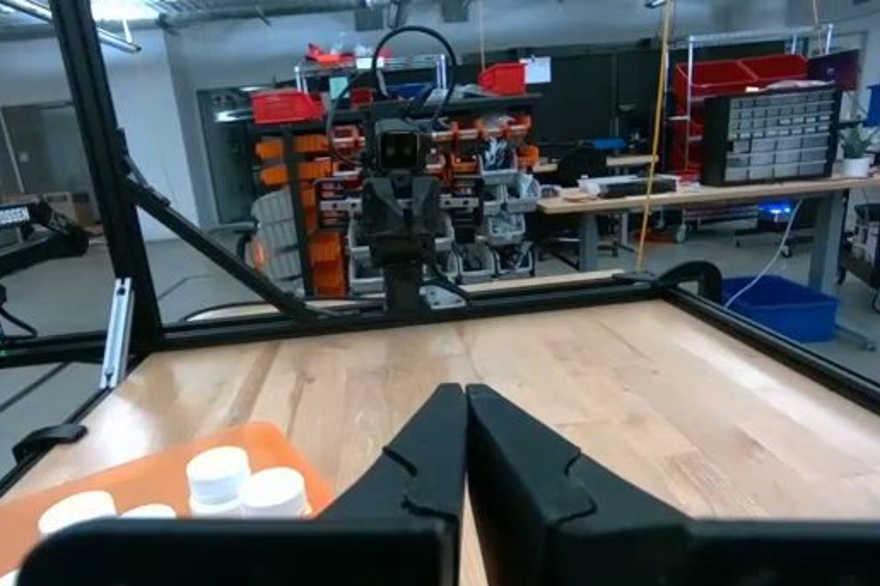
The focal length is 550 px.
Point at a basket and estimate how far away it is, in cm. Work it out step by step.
Pixel: (503, 77)
Edge pixels: (481, 79), (525, 79)
Size in pixels = 525 - 481 = 44 px
Physical size ~ 17.4 cm
Depth = focal length * physical size / size in pixels = 550 * 17.4 / 44 = 217.5 cm
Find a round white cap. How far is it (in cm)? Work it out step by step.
Pixel: (219, 468)
Edge pixels: (188, 475), (248, 475)
Size in pixels = 248 - 188 = 60 px
Physical size ~ 3.4 cm
Depth = focal length * physical size / size in pixels = 550 * 3.4 / 60 = 31.2 cm
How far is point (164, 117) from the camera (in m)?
4.744
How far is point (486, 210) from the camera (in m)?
2.201
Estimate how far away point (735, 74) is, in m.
3.338
